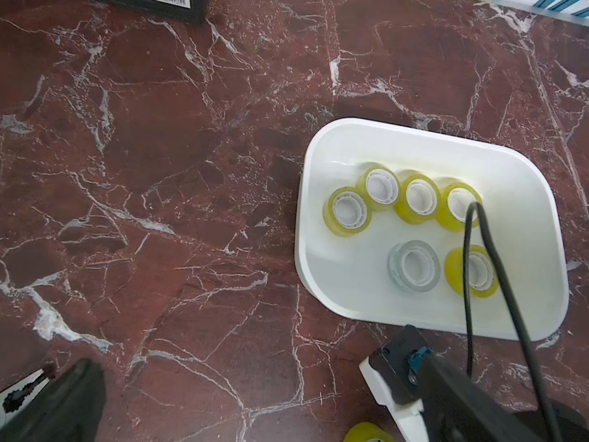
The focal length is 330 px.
**how much do we translate the arm in the plane normal to the approach direction to target the tape roll at (x=364, y=436)**
Right 8.8 cm, down 21.8 cm

**How far ahead, along the approach direction, is the tape roll at (x=364, y=436) from the gripper fingers?**
~9.8 cm

**Looking down the gripper's axis, how far ahead of the tips is the yellow roll at (x=347, y=216)?**
~22.8 cm

**left or right of the gripper, the yellow roll at (x=347, y=216)?**
Right

